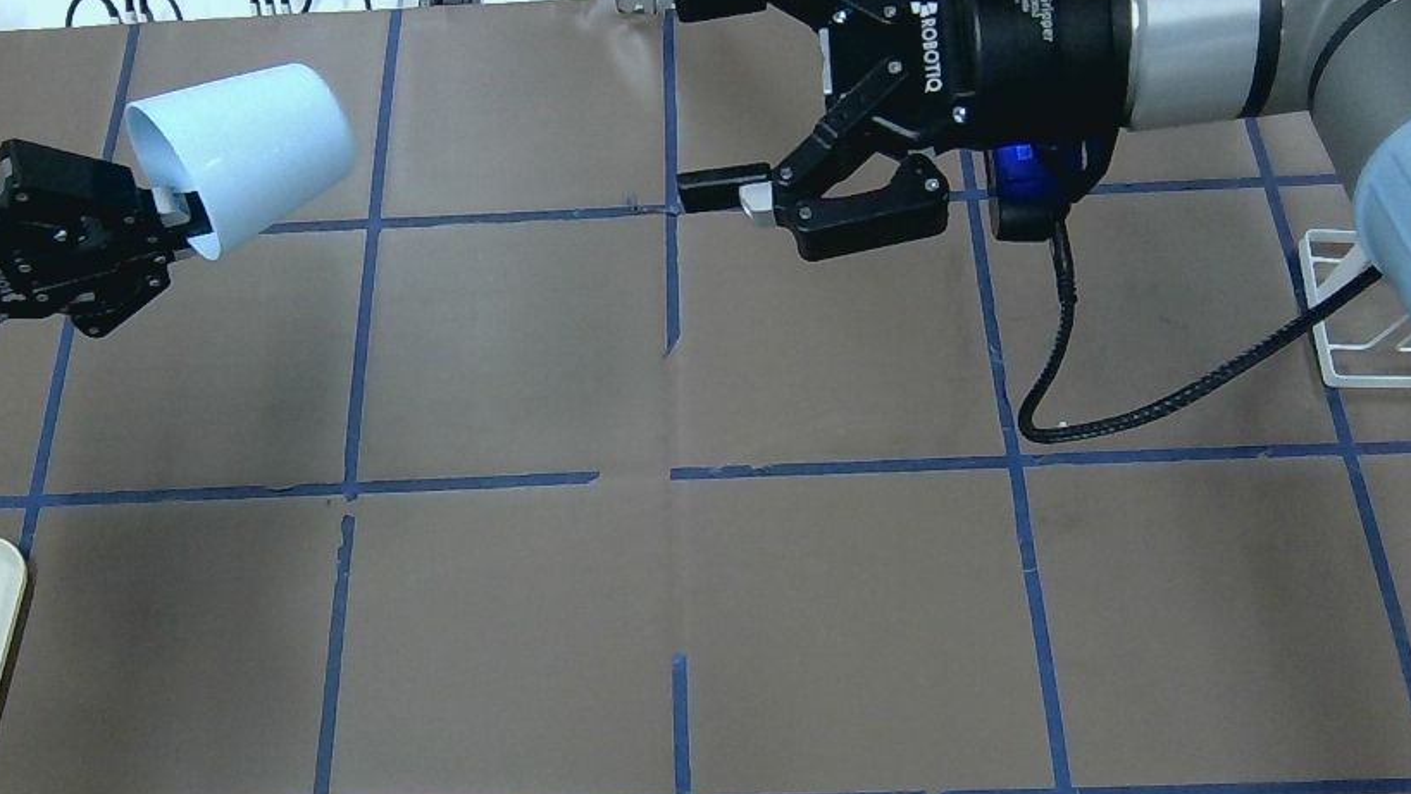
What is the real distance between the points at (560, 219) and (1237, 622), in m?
0.590
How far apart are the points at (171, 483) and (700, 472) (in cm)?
39.7
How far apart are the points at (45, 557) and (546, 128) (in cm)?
52.7
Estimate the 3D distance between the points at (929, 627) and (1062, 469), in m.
0.158
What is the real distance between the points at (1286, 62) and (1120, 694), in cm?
47.8
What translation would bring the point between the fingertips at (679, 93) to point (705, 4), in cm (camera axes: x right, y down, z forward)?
1.1, -4.2, 1.1
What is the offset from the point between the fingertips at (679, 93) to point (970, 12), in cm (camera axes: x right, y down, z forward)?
10.5, -1.0, -5.8
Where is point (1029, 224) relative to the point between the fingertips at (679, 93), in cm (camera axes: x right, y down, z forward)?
15.3, 4.8, 2.7
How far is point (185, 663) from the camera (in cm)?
84.1
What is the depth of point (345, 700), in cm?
82.8
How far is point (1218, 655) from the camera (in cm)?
80.5
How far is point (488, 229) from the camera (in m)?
0.985
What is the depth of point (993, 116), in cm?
45.5
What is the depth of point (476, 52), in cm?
106.4
